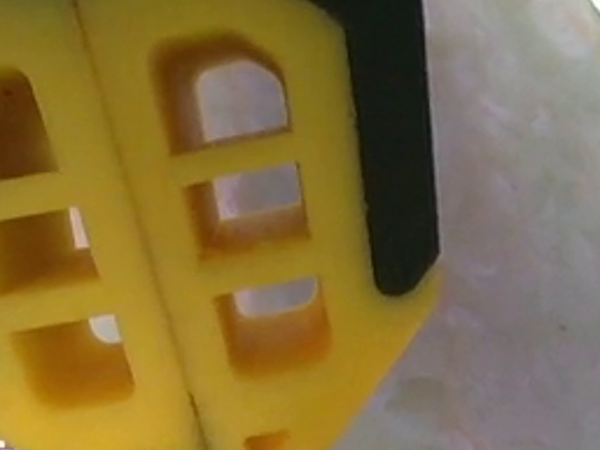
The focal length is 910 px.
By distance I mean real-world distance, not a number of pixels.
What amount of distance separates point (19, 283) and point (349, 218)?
0.03 metres

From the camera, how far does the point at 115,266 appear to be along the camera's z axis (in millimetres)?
79

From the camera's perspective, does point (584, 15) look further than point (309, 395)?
Yes

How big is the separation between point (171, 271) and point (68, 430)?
0.02 meters

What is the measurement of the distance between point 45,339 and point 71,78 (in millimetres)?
28

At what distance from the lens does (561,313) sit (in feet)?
0.95

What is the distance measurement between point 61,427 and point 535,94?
0.912ft

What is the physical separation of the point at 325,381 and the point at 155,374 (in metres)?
0.02

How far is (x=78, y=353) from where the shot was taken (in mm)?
89

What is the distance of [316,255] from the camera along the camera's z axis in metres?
0.08

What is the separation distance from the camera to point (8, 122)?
0.261ft

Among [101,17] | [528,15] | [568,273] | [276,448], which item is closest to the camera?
[101,17]

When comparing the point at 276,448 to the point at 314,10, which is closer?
the point at 314,10

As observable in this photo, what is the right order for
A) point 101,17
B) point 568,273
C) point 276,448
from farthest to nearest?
1. point 568,273
2. point 276,448
3. point 101,17

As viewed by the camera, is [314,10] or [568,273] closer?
[314,10]

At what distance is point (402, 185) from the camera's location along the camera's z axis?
0.08m

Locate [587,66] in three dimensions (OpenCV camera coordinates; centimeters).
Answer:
(10.5, -5.8, 34.9)

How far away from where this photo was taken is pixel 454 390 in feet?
0.88

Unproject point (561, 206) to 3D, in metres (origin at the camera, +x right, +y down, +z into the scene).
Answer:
(0.087, -0.006, 0.312)

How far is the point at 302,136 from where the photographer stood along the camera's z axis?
75 mm

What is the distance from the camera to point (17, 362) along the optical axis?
0.08 m

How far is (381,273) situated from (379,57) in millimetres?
20

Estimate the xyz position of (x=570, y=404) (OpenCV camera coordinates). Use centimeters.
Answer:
(8.0, 5.4, 27.6)
